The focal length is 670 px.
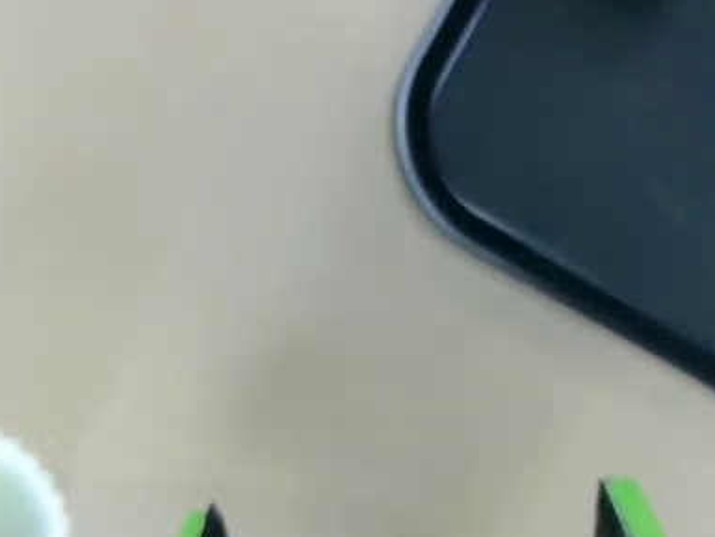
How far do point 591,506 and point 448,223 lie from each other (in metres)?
0.151

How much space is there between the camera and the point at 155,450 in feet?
0.996

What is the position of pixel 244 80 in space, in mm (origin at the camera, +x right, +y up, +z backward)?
(-49, 80, -279)

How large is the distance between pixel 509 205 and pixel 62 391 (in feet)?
0.738

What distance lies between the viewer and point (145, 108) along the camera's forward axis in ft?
0.930

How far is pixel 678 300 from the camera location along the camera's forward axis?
27.6cm

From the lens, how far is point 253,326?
0.959 feet

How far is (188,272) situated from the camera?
0.955 feet

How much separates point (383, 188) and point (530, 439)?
0.423ft

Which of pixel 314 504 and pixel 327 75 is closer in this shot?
pixel 327 75

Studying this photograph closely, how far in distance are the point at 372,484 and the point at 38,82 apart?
243 millimetres

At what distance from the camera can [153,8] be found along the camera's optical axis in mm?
278

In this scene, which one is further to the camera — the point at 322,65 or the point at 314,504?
the point at 314,504

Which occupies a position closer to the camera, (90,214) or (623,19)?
(623,19)

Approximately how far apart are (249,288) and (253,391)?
0.046 m

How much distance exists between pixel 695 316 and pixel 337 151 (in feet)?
0.571

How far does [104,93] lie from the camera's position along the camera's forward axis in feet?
0.931

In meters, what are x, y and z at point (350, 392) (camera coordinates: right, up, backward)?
(-0.003, -0.054, -0.293)

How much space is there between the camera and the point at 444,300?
0.937ft

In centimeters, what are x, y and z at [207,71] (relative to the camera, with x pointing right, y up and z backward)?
(-6.5, 8.5, -28.0)

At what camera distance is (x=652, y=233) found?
0.273 m
